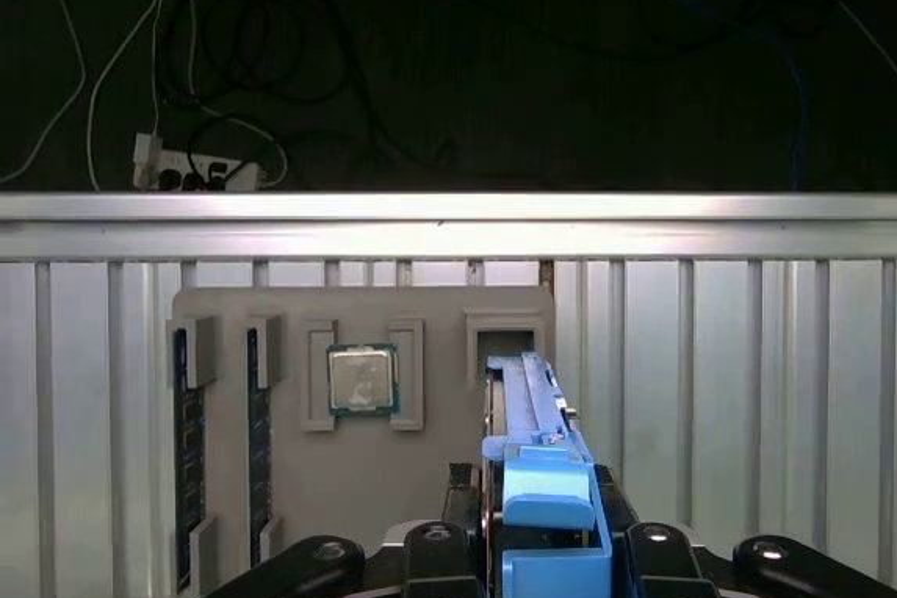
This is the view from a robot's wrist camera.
The processor chip measures 35 mm across.
The range from the camera to the grey tray is 338 mm.
The actual distance between the processor chip at x=360, y=381 and the grey tray at x=423, y=473 is close to 63 mm.
The processor chip appears at a camera distance of 325 mm.
